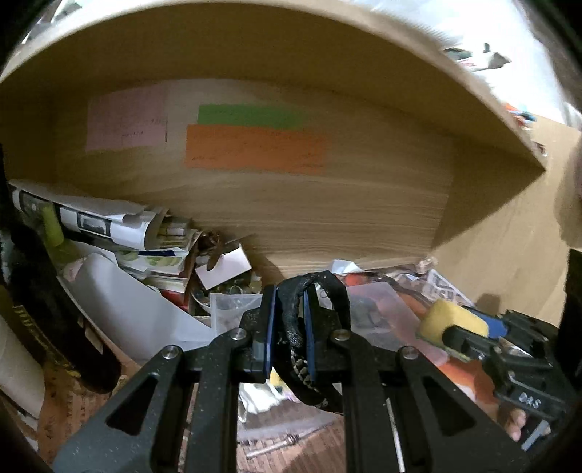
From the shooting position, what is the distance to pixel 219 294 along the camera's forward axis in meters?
0.241

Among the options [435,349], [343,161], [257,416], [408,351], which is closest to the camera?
[408,351]

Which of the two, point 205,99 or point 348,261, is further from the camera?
point 348,261

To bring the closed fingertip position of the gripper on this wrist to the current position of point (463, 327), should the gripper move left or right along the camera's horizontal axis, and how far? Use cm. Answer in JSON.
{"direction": "right", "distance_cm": 12.9}

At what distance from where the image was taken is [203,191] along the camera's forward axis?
0.304m

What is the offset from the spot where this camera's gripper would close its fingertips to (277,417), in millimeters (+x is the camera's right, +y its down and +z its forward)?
(-14, 164, 54)

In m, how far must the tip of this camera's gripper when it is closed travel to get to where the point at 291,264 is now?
0.273

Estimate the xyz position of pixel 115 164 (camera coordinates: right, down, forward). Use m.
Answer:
(-0.260, -0.105, 0.244)

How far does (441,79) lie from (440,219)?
424mm

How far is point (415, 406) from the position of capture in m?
0.042

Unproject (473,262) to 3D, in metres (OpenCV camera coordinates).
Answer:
(0.375, 0.057, 0.345)

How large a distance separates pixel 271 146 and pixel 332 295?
0.247m

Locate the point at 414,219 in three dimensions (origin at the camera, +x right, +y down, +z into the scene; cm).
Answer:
(26.1, -3.3, 42.0)

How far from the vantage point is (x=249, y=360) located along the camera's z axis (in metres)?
0.068

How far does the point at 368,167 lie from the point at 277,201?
161 mm

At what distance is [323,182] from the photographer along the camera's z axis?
1.115ft

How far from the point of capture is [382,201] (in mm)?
381

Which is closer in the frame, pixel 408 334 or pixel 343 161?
pixel 408 334

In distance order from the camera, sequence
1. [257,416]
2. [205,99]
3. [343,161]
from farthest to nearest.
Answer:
[343,161] → [205,99] → [257,416]

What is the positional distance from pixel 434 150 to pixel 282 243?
13.64 inches

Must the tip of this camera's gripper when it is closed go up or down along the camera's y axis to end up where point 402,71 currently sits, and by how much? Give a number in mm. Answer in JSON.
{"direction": "up", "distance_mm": 153}

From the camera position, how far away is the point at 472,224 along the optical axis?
0.349 meters

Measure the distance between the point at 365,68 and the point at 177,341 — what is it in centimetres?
35.7

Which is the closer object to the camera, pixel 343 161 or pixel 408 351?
pixel 408 351

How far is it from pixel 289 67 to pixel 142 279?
0.896 ft

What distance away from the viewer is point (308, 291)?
0.110 metres

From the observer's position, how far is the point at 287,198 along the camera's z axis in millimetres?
341
